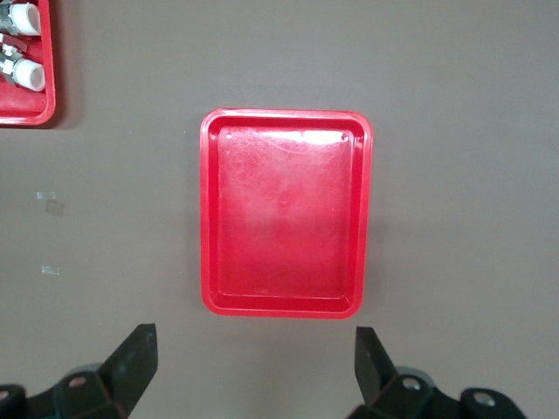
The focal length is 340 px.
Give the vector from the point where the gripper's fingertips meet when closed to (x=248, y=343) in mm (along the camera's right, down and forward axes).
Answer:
(-48, 175, 433)

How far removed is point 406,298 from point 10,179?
2.307ft

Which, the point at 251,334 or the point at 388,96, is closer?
the point at 388,96

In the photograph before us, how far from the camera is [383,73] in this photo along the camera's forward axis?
1.734 feet

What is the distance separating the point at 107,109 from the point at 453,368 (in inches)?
29.11

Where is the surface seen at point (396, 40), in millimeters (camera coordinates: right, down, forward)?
(179, -265, 522)

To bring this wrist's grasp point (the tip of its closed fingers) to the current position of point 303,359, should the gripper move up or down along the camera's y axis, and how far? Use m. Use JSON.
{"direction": "down", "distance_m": 0.204}

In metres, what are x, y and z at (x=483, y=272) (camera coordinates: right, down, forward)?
(0.343, 0.105, 0.570)

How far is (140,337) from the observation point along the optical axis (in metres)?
0.135

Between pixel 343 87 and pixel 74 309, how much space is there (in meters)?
0.598

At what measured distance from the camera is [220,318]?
0.591m

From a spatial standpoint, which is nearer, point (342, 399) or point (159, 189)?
point (159, 189)

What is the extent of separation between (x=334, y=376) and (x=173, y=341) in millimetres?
294

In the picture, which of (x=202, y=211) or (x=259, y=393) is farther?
(x=259, y=393)

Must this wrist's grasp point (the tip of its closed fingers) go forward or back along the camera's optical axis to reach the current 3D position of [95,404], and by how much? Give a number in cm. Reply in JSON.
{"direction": "back", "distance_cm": 6.9}

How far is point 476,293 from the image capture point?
575 millimetres

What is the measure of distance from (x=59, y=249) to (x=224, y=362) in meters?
0.349

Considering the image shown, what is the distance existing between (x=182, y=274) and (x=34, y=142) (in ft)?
1.078

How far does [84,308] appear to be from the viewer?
1.948ft

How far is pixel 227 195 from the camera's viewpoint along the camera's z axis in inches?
22.05

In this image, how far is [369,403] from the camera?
0.104 metres

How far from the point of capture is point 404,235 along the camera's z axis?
1.849 ft

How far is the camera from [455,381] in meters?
0.598

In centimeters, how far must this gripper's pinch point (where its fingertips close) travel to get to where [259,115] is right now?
41.1

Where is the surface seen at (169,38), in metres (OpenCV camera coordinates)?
(-0.178, -0.271, 0.528)
